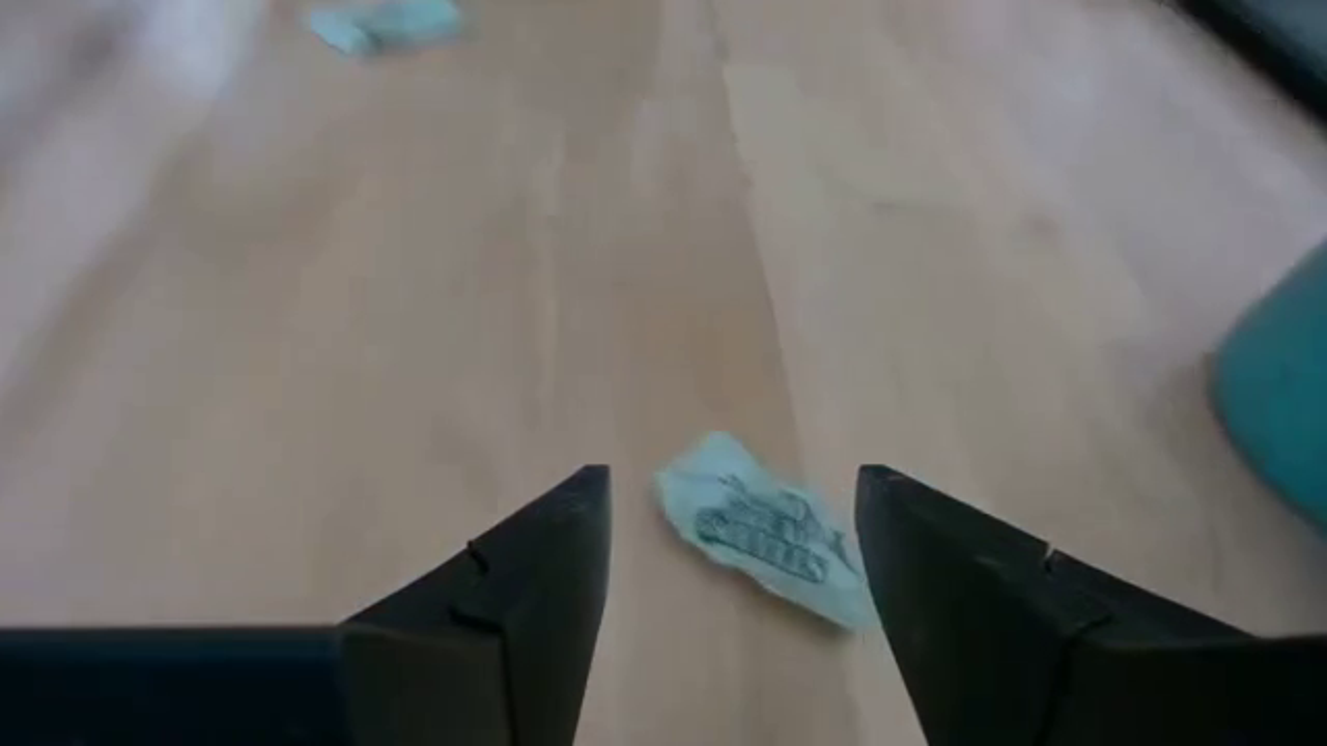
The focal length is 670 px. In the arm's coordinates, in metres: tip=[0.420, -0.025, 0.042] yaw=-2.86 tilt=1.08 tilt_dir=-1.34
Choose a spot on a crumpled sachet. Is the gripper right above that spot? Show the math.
Crumpled sachet: at (759, 529)
Where the gripper would land: (692, 607)
Error right in the picture ≈ 0.015 m
Error up in the picture ≈ 0.016 m
Picture right, in the arm's axes = (cos(yaw), sin(yaw)) = (cos(-2.86), sin(-2.86)) = (-0.961, -0.278)
Picture up, in the arm's axes = (-sin(yaw), cos(yaw)) = (0.278, -0.961)
Move = error right × picture right + error up × picture up = 0.015 × (-0.961, -0.278) + 0.016 × (0.278, -0.961) = (-0.010, -0.020) m
New position = tip + move = (0.420, -0.025) + (-0.010, -0.020) = (0.410, -0.045) m
Distance to move = √((-0.010)² + (-0.020)²) = 0.022 m
Lined up (within 0.02 m)? 0.022 ≥ 0.02, so no
